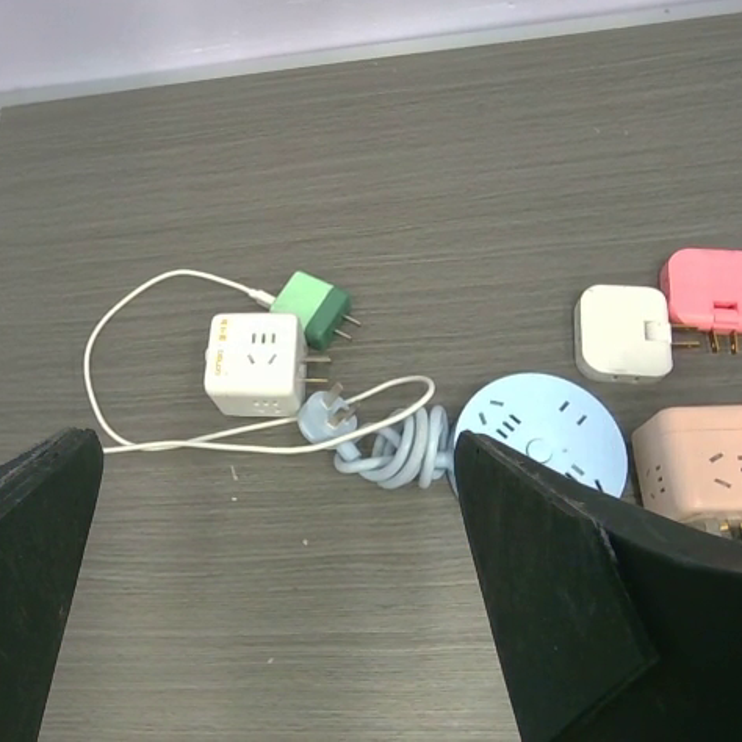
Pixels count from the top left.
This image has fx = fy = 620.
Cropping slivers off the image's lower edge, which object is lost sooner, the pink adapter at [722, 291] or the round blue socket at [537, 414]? The round blue socket.
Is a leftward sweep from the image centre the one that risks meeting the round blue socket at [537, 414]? No.
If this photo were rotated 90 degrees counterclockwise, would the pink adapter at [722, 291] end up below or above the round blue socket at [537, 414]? Above.
